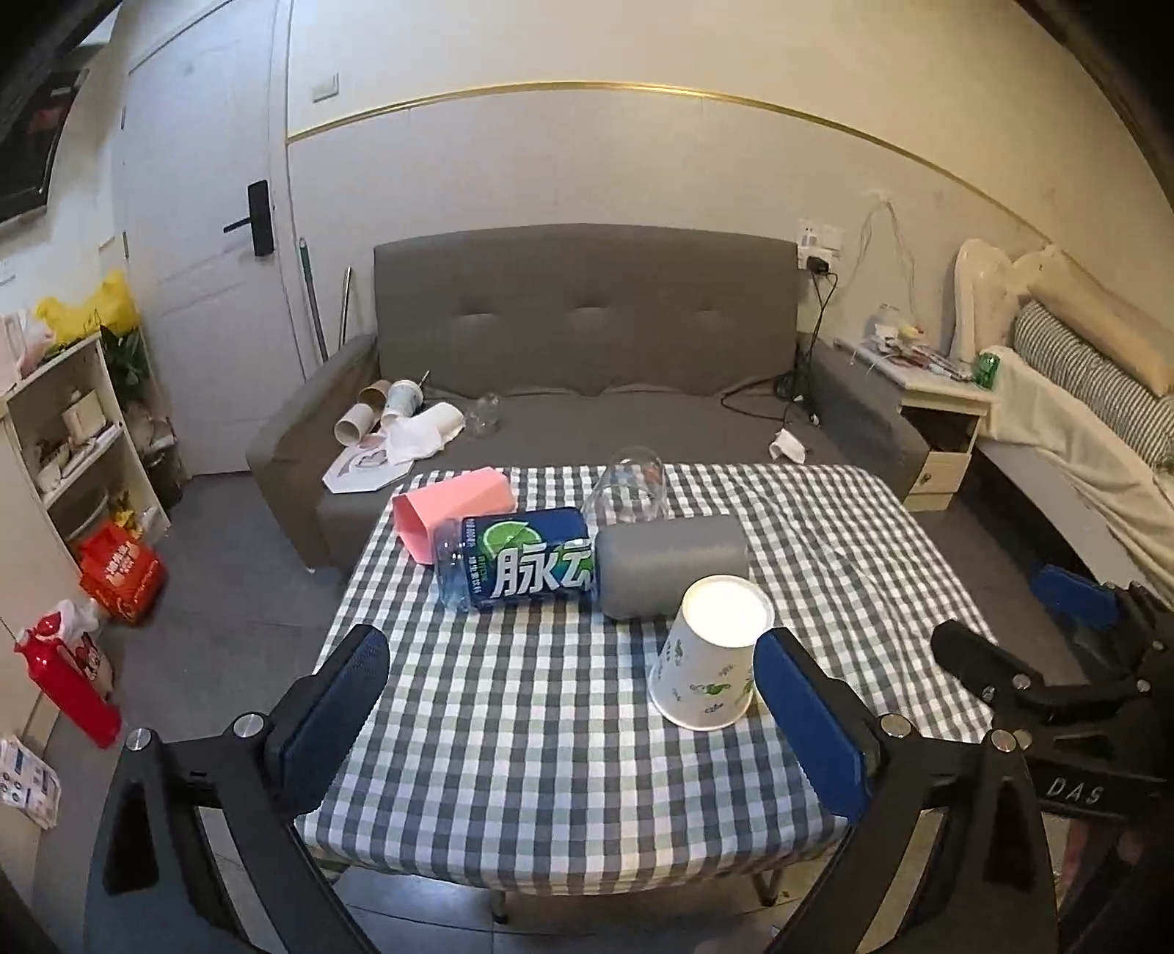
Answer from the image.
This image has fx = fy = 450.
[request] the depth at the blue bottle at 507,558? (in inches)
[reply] Around 12.1 in.
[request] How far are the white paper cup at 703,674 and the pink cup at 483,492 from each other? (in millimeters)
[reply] Somewhere around 241 mm.
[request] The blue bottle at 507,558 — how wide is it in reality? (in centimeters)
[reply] 6.2 cm
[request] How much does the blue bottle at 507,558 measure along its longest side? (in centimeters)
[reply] That's around 11.0 cm.
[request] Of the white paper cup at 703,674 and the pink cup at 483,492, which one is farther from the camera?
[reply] I'd go with the pink cup.
